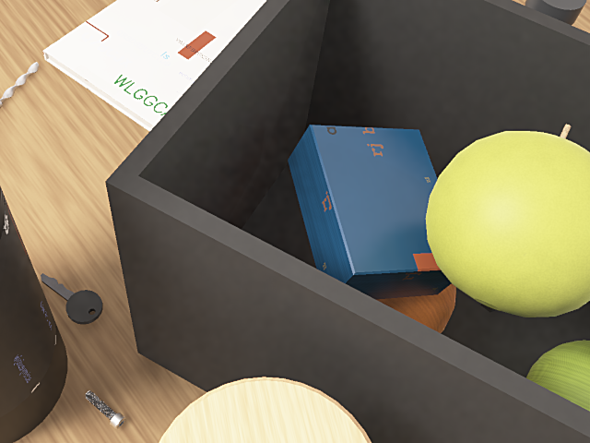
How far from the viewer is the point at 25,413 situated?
359 millimetres

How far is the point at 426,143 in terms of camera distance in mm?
447

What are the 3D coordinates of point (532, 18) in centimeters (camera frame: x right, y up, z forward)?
(11.8, 10.1, 35.0)

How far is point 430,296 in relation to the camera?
0.367m

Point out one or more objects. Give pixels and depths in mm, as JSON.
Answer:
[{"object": "key", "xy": [76, 302], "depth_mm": 419}, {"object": "bolt", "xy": [106, 410], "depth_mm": 384}]

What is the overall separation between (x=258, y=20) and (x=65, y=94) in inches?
9.29

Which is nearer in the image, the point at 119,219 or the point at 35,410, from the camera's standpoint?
the point at 119,219

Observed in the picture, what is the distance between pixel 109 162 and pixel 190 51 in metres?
0.114

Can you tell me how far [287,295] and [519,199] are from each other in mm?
95

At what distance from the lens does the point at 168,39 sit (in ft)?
1.764

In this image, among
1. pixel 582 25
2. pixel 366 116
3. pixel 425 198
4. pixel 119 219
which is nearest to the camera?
pixel 119 219

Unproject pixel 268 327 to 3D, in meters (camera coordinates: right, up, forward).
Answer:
(-0.011, -0.044, 0.295)

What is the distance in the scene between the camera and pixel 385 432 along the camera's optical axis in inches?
12.50

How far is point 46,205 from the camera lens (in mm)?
457

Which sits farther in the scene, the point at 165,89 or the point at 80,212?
the point at 165,89

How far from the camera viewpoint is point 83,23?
53.7cm

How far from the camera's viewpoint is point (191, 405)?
0.245m

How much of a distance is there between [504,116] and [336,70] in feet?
0.349
